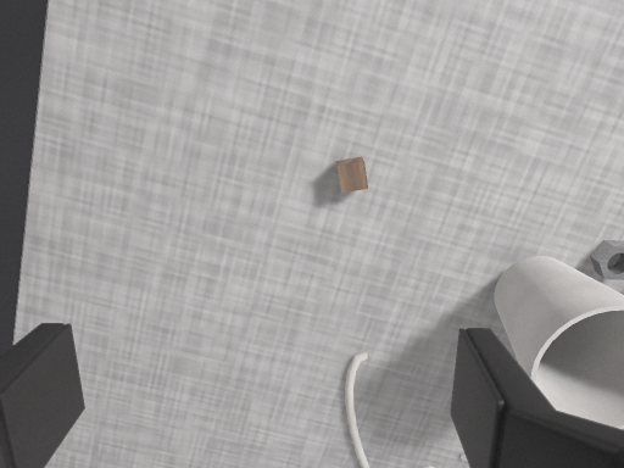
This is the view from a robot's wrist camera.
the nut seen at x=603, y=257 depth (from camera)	14.2 in.
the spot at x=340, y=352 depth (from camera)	16.0 in.
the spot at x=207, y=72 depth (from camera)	13.1 in.
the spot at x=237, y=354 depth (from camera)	16.0 in.
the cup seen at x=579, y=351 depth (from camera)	14.0 in.
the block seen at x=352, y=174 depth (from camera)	13.3 in.
